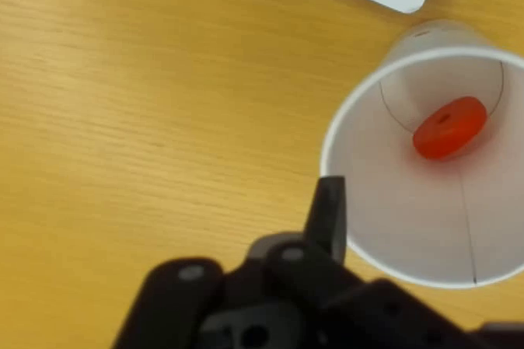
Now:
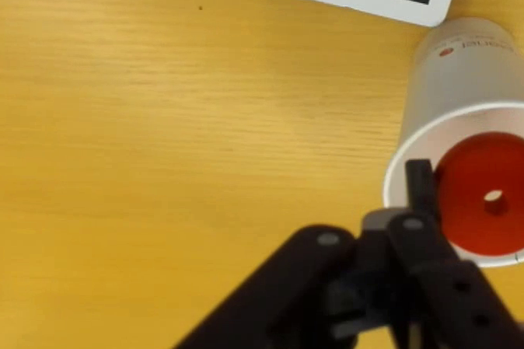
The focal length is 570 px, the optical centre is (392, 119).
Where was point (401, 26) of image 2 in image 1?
[374, 15]
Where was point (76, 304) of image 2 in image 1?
out of view
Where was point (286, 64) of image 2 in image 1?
[239, 47]
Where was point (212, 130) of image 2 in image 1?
[140, 116]
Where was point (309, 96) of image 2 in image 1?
[259, 90]
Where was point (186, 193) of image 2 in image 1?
[95, 192]
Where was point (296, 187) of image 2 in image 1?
[226, 204]
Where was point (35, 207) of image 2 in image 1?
out of view
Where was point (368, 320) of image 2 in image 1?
on the gripper
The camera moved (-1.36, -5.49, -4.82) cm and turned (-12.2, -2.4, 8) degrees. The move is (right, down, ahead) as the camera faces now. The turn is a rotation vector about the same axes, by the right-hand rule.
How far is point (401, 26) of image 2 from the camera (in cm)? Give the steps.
In image 1: (374, 15)
Lens distortion: small
With the camera's turn undone = (374, 15) rotated by (12.2, 2.4, -8) degrees = (373, -115)
Disparity in y = -115 - 26 = -141 px
Pixels from centre = -115 - 119 = -234 px
Depth = (focal length * move down - pixels from centre * move ahead) / disparity = (570 * (-5.49) - (-234) * (-4.82)) / (-141) = (-3129.3 - 1127.88) / (-141) = -4257.18 / (-141) = 30.2 cm
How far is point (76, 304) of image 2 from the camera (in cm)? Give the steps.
In image 1: out of view, so can't triangulate
Estimated depth ≈ 43.6 cm
